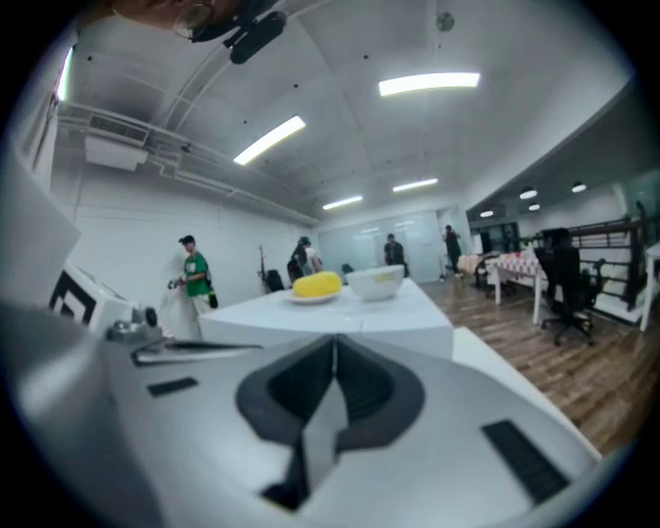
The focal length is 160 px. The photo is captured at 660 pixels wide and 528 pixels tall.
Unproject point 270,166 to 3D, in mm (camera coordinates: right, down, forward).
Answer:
(-1691, -2483, 3614)

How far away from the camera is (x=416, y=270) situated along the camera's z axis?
484.9 centimetres

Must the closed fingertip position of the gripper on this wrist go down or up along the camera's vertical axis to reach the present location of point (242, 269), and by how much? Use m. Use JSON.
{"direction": "down", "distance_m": 0.180}

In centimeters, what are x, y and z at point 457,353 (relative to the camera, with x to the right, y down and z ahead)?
(39.6, 30.1, 37.8)

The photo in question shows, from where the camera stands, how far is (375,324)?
16.5 cm

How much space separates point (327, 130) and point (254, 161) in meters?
1.93

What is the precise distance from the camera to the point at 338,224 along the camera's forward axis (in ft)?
19.08

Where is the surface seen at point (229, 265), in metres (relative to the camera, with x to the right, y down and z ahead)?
(-2.304, 0.127, 3.045)

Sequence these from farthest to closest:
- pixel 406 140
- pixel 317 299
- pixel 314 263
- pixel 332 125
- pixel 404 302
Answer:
pixel 406 140
pixel 332 125
pixel 314 263
pixel 317 299
pixel 404 302

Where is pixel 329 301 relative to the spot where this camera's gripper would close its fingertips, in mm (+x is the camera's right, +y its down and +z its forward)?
(-2, 29, 191)

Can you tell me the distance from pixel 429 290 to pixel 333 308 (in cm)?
428.7

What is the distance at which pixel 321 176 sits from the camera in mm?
4558

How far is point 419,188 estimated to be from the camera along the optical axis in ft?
15.46

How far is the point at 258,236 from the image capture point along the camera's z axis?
3.90 metres

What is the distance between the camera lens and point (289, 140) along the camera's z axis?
9.329 feet

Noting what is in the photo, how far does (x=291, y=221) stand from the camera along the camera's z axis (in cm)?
525.8

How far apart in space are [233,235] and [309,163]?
8.864 ft

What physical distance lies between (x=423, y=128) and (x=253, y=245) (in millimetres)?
4997

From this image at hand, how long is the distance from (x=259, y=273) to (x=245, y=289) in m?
0.49

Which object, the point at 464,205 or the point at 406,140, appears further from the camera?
the point at 464,205

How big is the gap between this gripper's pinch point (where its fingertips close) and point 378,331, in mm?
72

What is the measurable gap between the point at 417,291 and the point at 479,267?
406.3cm

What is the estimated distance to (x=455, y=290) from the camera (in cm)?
314.7

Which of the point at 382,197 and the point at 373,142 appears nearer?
the point at 373,142

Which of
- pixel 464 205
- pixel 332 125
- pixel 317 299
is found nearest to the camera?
pixel 317 299

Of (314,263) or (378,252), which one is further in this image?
(378,252)

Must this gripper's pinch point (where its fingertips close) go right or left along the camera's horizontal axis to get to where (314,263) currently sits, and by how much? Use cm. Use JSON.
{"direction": "left", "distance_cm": 27.5}
